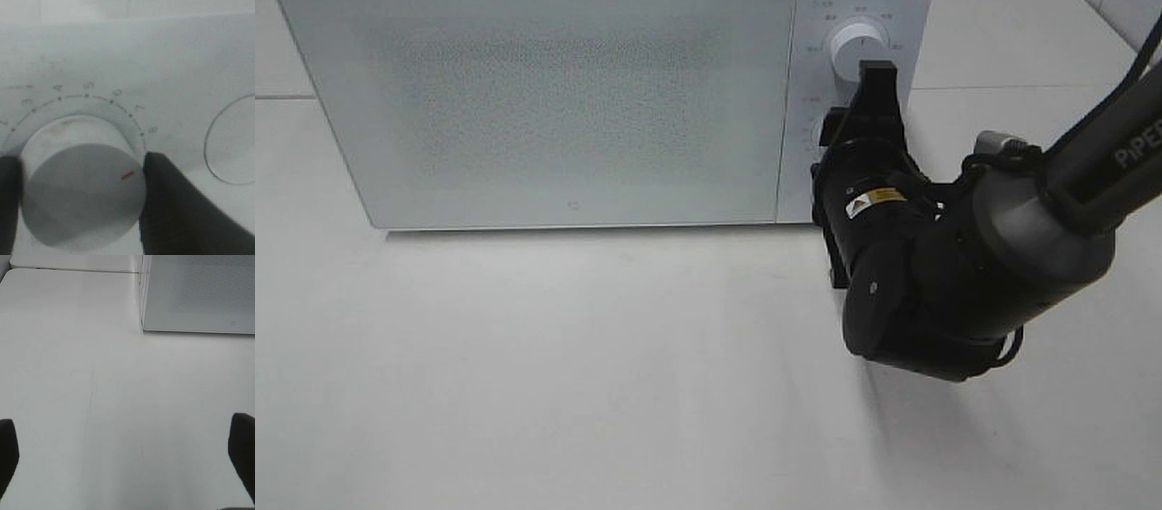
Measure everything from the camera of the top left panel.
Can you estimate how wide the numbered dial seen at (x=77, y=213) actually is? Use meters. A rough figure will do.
0.03 meters
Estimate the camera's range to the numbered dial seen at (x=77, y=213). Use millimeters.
111 millimeters
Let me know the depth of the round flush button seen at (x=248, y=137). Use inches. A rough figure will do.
5 inches
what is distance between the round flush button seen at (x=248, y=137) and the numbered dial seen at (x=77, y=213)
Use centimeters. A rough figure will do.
7 centimeters
